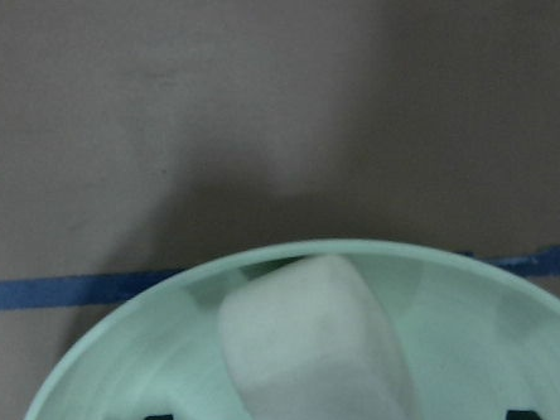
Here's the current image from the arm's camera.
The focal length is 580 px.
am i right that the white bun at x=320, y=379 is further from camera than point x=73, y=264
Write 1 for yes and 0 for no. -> 0
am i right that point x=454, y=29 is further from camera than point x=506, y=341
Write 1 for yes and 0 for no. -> 0
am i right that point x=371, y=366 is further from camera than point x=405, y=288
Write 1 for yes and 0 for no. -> 0
